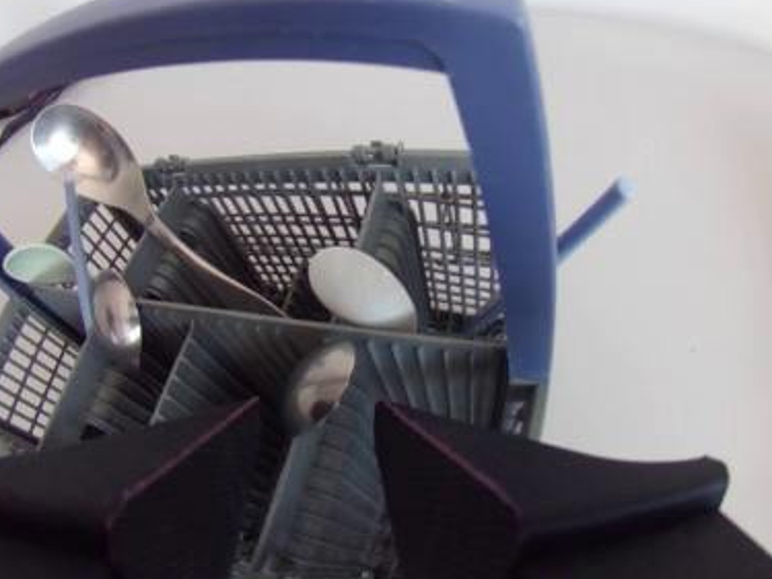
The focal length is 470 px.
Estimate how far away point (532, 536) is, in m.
0.036
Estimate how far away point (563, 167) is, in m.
0.290
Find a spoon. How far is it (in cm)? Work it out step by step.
Position in the image: (357, 287)
Endpoints: (321, 251), (400, 330)
Span in pixels = sqrt((400 - 321)^2 + (330 - 251)^2) = 112 px
Actual span ≈ 3.0 cm
Distance from the camera = focal length * actual span / span in pixels = 470 * 3.0 / 112 = 12.6 cm
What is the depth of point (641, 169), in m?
0.268
